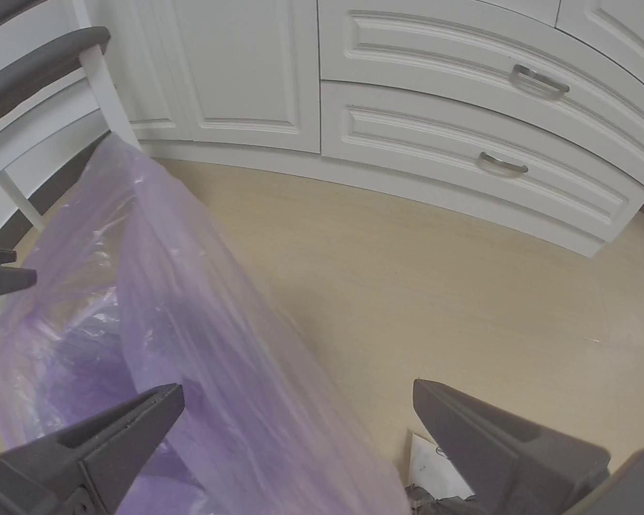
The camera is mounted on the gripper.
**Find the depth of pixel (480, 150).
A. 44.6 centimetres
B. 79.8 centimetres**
A

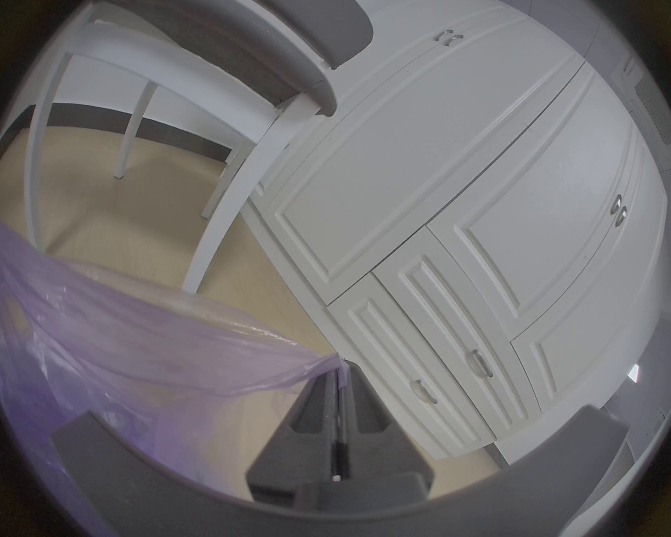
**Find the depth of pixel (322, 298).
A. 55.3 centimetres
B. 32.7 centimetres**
A

